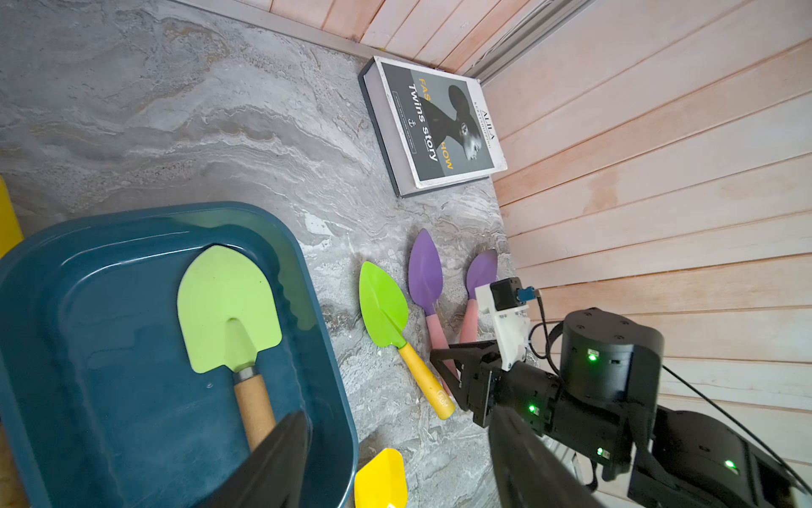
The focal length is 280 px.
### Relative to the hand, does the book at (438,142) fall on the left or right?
right

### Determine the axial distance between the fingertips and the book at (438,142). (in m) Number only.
0.392

